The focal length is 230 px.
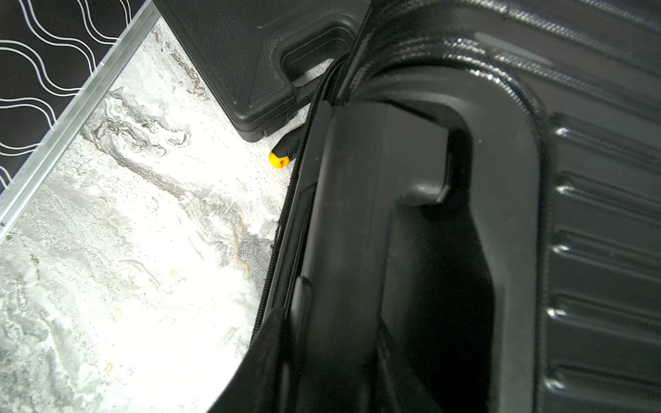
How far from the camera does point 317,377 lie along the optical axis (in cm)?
6.2

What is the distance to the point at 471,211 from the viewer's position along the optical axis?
0.278 feet

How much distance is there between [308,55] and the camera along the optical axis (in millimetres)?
269

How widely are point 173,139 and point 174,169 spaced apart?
0.114 ft

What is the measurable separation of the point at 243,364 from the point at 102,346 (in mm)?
293

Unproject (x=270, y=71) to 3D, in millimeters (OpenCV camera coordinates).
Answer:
(-57, -120, 232)

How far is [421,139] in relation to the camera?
3.27 inches

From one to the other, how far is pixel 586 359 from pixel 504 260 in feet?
0.172

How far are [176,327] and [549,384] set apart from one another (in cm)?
30.0

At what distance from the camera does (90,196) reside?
254 mm

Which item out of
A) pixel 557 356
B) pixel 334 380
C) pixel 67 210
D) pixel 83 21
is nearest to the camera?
pixel 334 380

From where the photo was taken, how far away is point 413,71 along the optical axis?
0.294 feet

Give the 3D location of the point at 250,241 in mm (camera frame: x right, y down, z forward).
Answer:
(-90, 46, 270)

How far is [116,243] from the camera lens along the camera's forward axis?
25.1cm

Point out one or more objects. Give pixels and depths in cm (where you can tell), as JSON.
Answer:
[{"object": "zip track", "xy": [285, 214]}, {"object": "smaller flat black case", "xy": [242, 54], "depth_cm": 23.0}]

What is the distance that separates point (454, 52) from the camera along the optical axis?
89 mm

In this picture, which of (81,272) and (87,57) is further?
(87,57)

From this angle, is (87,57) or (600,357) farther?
(87,57)
